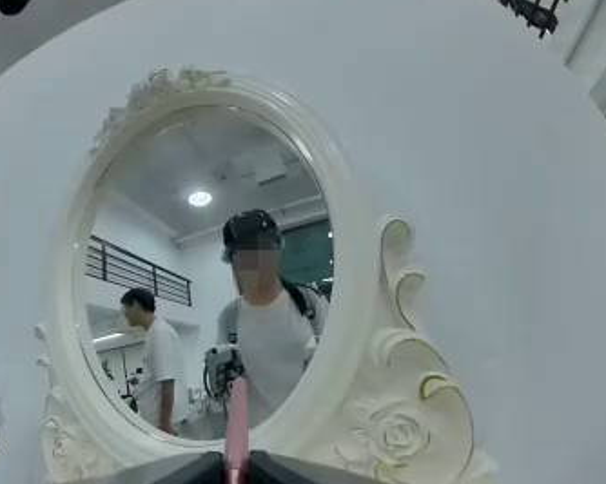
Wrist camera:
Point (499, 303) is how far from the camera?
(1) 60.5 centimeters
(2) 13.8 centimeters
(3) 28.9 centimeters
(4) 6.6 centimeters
3
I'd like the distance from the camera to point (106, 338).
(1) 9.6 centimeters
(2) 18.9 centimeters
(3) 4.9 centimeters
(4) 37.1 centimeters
4
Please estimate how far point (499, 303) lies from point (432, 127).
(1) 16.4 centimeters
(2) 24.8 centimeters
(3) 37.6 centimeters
2
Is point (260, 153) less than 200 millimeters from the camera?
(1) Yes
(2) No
2
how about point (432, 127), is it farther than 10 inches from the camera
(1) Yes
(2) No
1
